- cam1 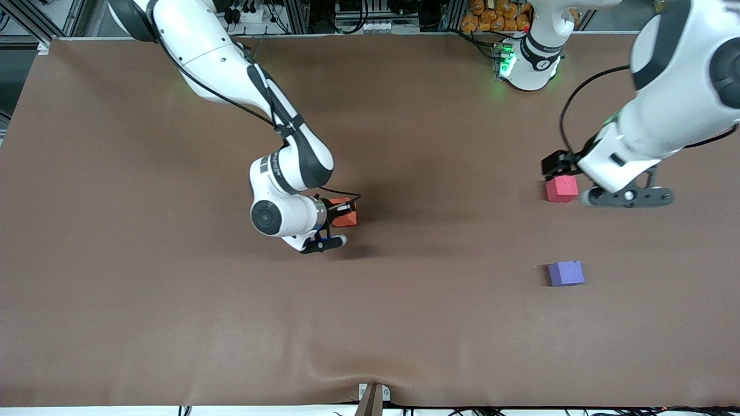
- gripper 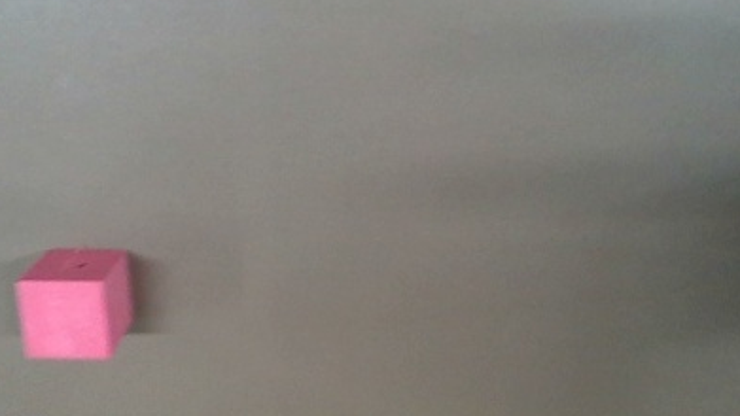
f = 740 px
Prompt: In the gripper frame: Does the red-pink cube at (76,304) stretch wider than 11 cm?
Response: no

